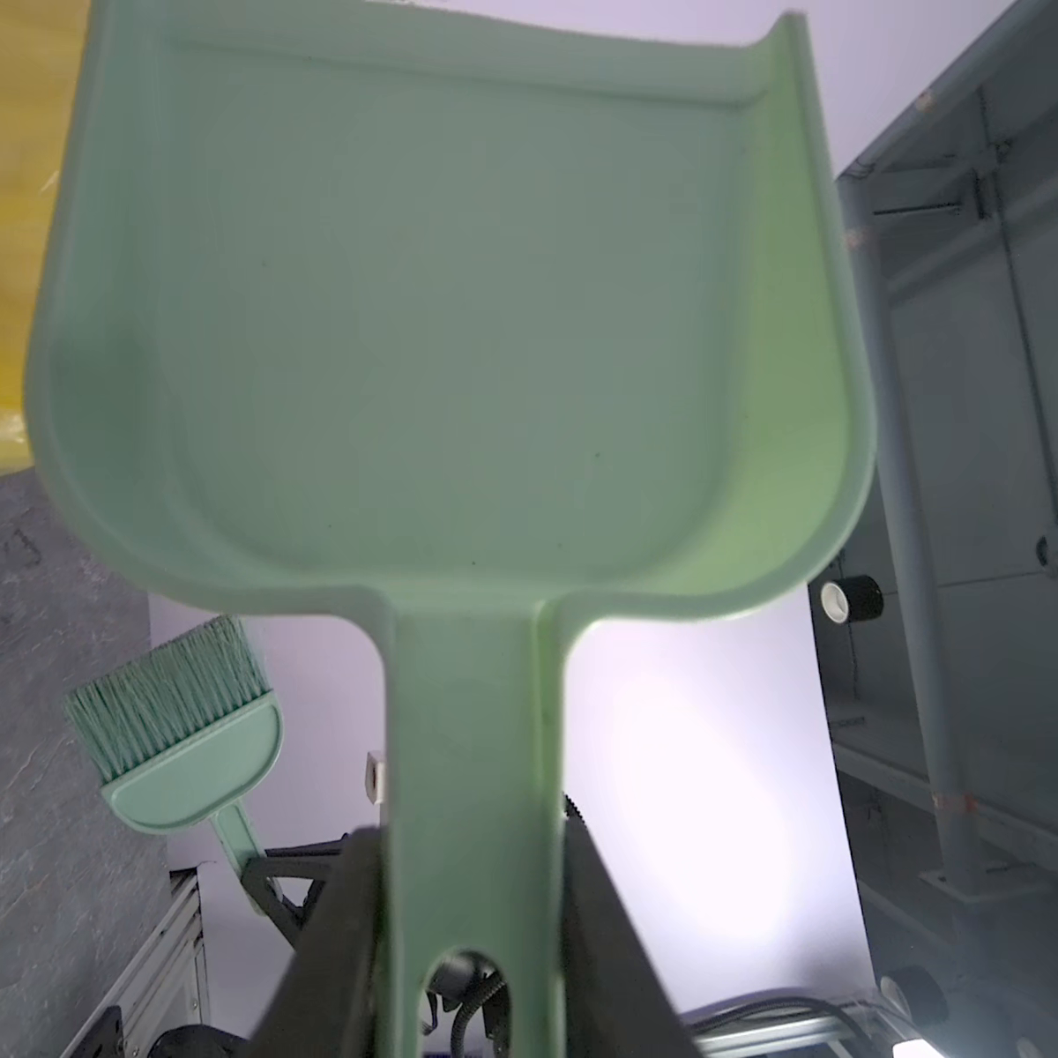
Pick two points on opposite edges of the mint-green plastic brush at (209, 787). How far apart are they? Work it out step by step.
True size ≈ 15.2 cm
Edge pixels: (145, 655), (246, 862)
Size in pixels = sqrt((246 - 145)^2 + (862 - 655)^2) = 230 px
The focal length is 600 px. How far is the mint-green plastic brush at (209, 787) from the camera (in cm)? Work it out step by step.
Distance = focal length * true size / size in pixels = 600 * 15.2 / 230 = 39.7 cm
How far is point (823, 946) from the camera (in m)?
0.860
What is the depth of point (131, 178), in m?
0.114
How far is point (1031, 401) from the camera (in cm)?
235.6
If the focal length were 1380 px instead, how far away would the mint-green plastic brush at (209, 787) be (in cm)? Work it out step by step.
Distance = focal length * true size / size in pixels = 1380 * 15.2 / 230 = 91.2 cm
